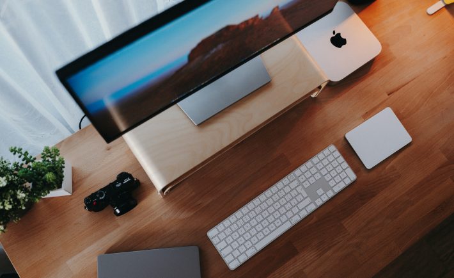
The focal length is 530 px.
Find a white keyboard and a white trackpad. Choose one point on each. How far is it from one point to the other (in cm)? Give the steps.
White keyboard: pixel (280, 206), depth ≈ 140.1 cm
White trackpad: pixel (378, 138), depth ≈ 146.8 cm
Difference across the image ≈ 33.1 cm
Depth difference = 146.8 - 140.1 = 6.7 cm
Distance = √(difference across the image² + depth difference²) = √(33.1² + 6.7²) = 33.8 cm
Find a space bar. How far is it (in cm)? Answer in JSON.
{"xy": [272, 236], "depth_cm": 138.3}
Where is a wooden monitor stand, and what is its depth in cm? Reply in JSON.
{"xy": [226, 127], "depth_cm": 134.4}
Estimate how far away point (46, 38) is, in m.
1.443
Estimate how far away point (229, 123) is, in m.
1.348
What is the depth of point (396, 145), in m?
1.467
